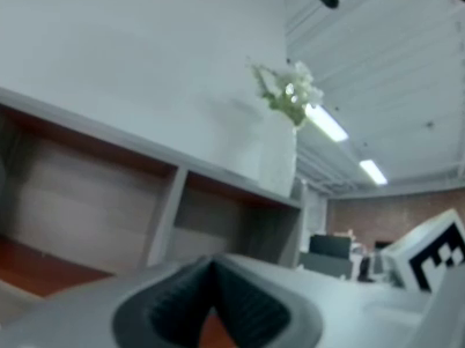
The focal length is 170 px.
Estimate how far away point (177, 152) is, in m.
0.36
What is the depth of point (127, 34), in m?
0.35
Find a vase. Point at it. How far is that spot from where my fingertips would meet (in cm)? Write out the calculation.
Where the fingertips would meet: pixel (221, 249), depth: about 11.0 cm
Vase: pixel (275, 175), depth: about 32.4 cm
Ahead = object depth - fingertip depth = 32.4 - 11.0 = 21.4 cm
Right of the fingertips: about 12.0 cm
Down from the fingertips: about -4.2 cm
Total distance = sqrt(ahead^2 + right^2 + down^2) = sqrt(21.4^2 + 12.0^2 + (-4.2)^2) = 24.9 cm
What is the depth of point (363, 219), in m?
3.45
